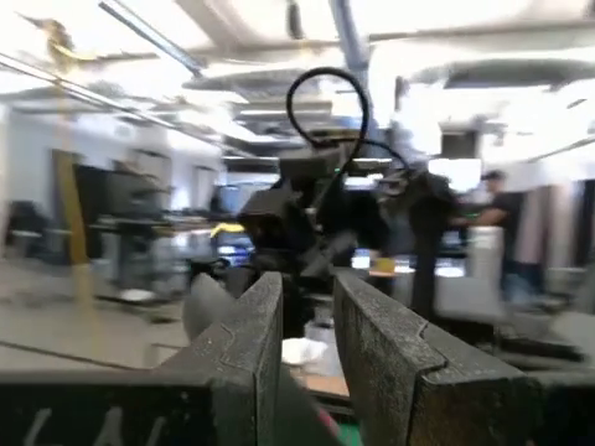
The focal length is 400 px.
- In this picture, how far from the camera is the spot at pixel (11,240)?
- It's about 3.849 meters away.
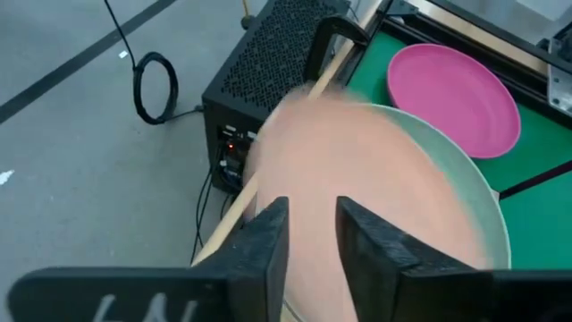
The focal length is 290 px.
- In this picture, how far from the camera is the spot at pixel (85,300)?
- It's about 0.034 meters away.
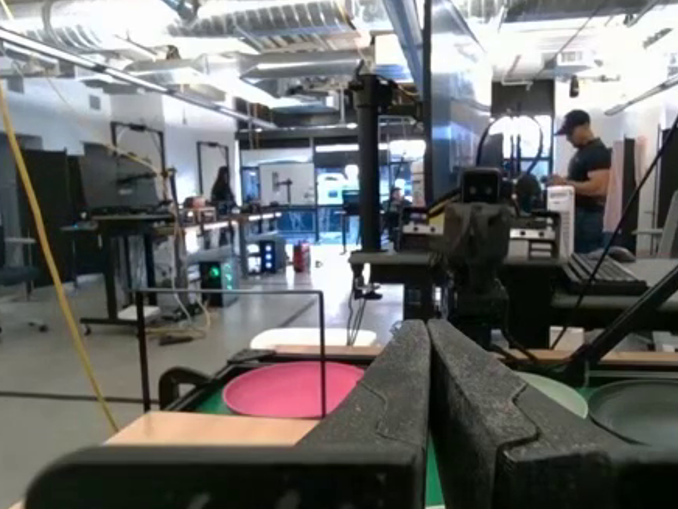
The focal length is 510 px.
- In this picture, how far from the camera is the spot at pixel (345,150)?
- It's about 5.361 meters away.
